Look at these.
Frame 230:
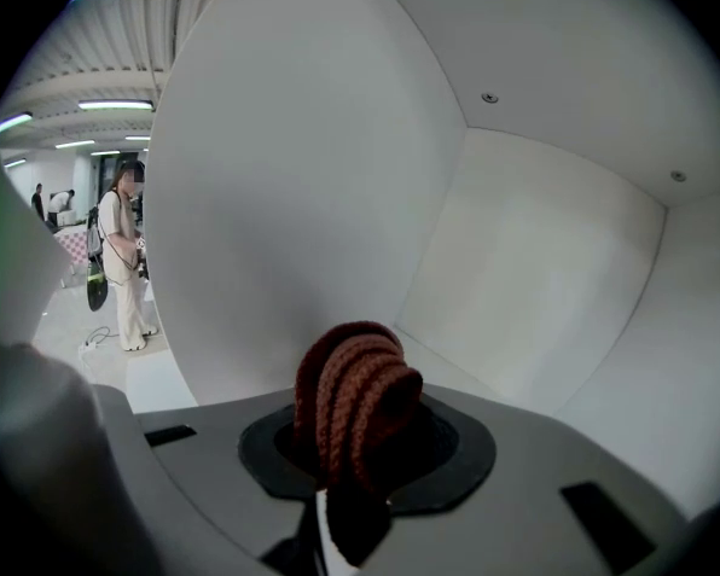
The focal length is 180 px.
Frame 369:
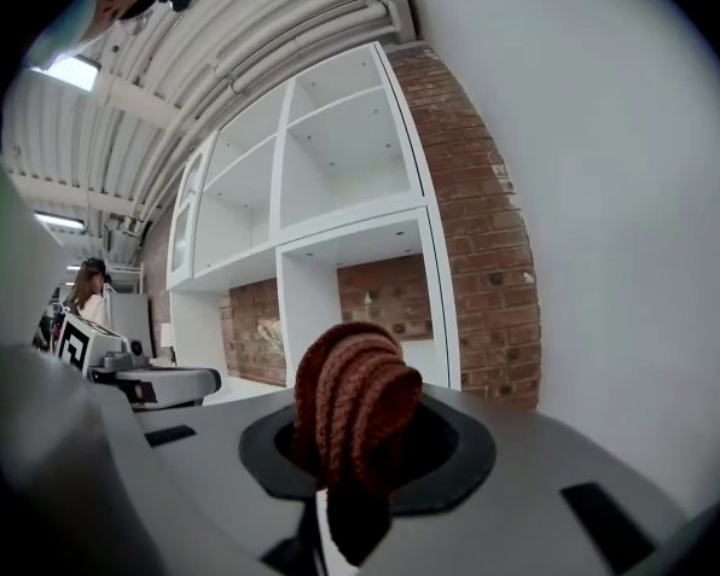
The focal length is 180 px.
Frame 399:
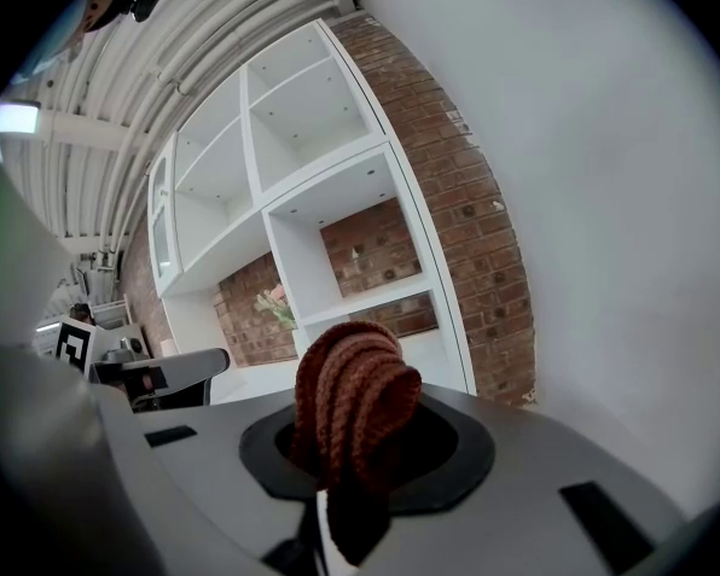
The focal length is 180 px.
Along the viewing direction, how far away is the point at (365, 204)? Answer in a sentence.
It's roughly 482 mm from the lens.
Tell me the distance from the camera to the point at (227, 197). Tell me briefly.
Close to 665 mm.
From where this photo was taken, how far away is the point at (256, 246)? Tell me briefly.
Approximately 557 mm.
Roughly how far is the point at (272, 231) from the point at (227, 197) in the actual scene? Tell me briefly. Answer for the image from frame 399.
Estimated: 584 mm.
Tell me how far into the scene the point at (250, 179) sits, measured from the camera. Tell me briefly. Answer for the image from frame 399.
Close to 349 mm.
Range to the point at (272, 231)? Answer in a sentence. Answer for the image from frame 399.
I'd say 351 mm.
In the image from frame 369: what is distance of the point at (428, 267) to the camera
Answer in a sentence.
It's 244 mm away.
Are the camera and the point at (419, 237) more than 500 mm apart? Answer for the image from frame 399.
no
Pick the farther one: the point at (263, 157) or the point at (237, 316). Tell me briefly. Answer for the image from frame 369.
The point at (237, 316).
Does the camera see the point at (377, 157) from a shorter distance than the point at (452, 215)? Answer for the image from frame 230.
yes
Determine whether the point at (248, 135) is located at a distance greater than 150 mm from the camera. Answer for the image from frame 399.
yes
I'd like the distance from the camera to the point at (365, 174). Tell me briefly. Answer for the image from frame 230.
111 mm from the camera.
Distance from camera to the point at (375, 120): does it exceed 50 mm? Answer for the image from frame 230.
yes
